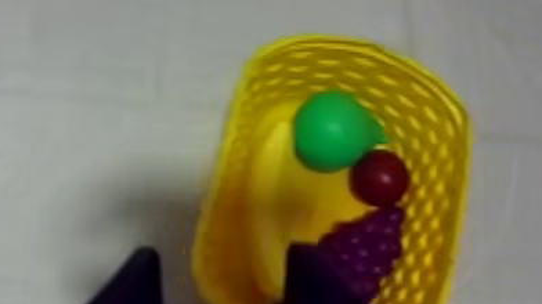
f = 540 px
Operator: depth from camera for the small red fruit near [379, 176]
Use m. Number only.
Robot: 0.413
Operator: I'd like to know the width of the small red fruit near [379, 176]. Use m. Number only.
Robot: 0.047
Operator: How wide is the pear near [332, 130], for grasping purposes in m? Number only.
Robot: 0.067
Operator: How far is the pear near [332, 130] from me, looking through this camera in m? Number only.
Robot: 0.406
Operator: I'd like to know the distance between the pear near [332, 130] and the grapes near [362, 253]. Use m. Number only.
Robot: 0.098
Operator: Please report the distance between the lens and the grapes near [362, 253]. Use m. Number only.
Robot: 0.404
